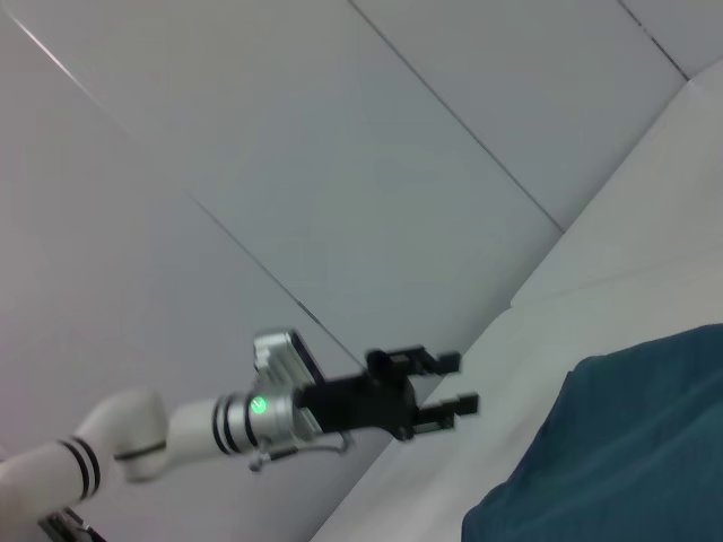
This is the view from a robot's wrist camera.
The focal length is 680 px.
Query: Give me the difference in range between pixel [262, 85] and the shirt at pixel [633, 452], the first being farther. Measure in mm.
Result: Close to 570 millimeters.
Query: How far away from the viewer does the pale panelled wall at pixel [338, 146] sit, in mm?
Result: I'd estimate 1060 millimeters.
Query: Can you see whether pixel [124, 444] or pixel [460, 235] is farther from the camera?
Result: Pixel [460, 235] is more distant.
